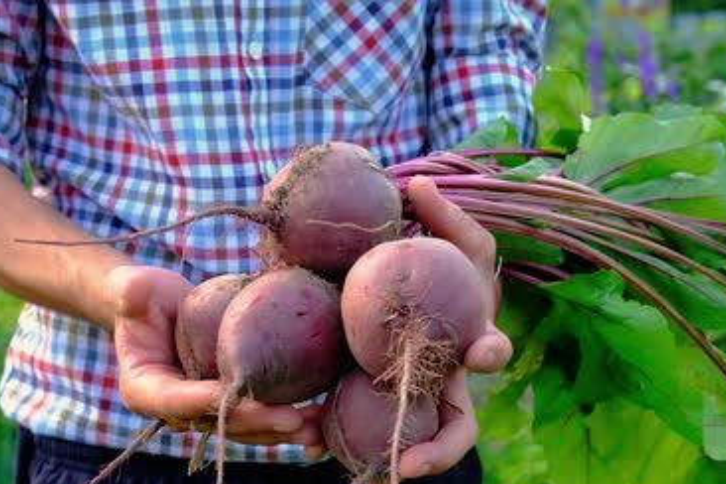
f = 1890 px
* **distance camera to the green leaf at x=645, y=149:** 1.27 m
* **distance from camera to the beet greens:** 1.29 m
* **depth order the point at x=286, y=284 vs the point at x=451, y=4 - farther:** the point at x=451, y=4
* **the beetroot at x=312, y=211 distance from lens:** 1.08 m
* **distance from camera to the point at x=46, y=26:** 1.26 m
